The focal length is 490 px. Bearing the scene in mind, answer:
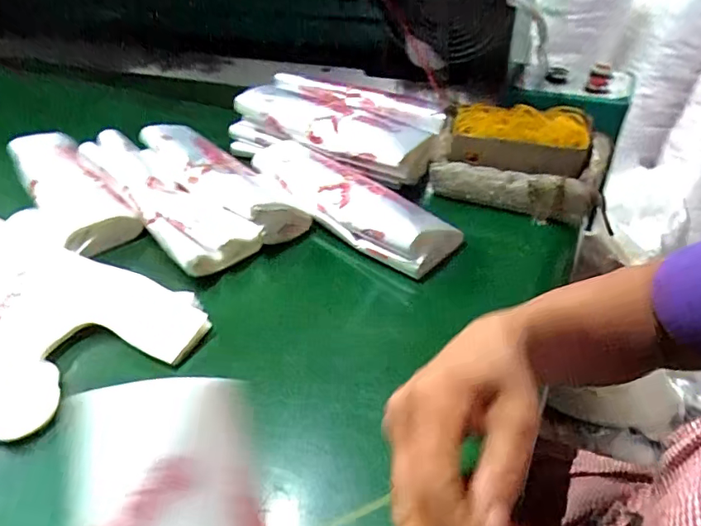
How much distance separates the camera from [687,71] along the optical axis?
5.295 ft

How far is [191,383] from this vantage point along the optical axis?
0.822ft

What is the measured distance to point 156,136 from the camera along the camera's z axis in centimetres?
69.9

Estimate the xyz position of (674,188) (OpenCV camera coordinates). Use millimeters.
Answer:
(912, -210, 1379)

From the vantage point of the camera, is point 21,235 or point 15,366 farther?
point 21,235

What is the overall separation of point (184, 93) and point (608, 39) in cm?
137.6

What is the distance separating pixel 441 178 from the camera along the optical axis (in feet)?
2.06

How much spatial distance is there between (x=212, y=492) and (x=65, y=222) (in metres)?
0.50

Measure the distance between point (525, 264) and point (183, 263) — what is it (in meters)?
0.41

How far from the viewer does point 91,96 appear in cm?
110.4

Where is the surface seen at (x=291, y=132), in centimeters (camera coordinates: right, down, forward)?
(-8.6, -19.0, 71.3)

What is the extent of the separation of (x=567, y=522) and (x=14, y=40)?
1.28 m

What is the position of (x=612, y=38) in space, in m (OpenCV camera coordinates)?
(0.853, -0.729, 1.593)

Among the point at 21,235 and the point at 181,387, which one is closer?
the point at 181,387

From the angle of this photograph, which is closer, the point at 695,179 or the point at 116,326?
the point at 116,326

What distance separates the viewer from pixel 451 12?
26.99 inches

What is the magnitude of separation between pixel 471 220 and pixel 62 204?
53.6 centimetres

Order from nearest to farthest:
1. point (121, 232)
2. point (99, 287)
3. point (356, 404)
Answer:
point (356, 404) → point (99, 287) → point (121, 232)

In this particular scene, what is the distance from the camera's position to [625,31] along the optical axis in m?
1.60

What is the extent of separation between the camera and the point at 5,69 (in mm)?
1119

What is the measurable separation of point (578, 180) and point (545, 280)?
0.463 ft

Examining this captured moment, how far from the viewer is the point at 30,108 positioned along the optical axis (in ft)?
3.96

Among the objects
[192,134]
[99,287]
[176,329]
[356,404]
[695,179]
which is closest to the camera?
[356,404]
